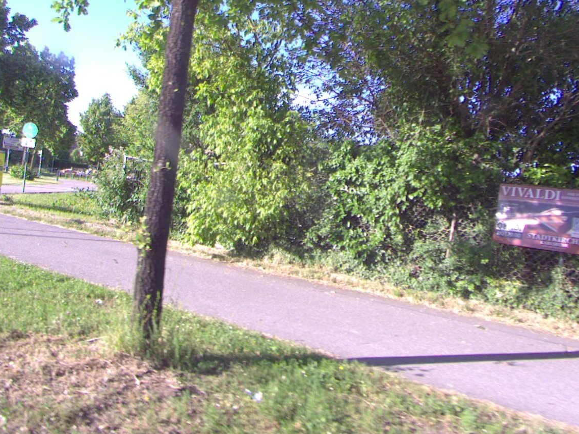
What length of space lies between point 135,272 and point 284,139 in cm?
336

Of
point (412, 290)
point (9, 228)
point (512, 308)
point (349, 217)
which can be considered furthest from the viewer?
point (9, 228)

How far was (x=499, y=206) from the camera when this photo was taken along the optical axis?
25.4 feet

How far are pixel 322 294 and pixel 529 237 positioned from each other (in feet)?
9.84

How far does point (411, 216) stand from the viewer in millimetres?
8441

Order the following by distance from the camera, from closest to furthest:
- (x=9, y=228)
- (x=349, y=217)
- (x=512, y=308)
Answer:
(x=512, y=308)
(x=349, y=217)
(x=9, y=228)

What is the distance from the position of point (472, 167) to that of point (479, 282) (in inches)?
65.9

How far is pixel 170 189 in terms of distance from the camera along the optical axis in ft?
12.0

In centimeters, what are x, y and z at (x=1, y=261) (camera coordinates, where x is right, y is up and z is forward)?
(-384, -57, 666)

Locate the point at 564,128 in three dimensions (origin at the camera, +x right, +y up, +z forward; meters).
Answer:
(4.53, 1.40, 8.31)

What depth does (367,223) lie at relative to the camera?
817 cm

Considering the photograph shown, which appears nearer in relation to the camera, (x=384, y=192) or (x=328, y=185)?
(x=384, y=192)

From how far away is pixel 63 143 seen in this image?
4277cm

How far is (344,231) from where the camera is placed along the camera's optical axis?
832cm

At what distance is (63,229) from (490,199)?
8815 mm

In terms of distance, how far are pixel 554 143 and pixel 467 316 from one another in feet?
9.70

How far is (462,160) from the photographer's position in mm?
7967

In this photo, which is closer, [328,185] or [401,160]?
[401,160]

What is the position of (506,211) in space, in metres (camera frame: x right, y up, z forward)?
(3.14, 0.08, 7.35)

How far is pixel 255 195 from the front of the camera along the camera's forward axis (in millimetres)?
8839

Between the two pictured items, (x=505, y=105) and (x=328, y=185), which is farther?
(x=328, y=185)

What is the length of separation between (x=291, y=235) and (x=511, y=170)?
371 cm

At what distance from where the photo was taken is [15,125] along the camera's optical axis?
3257cm
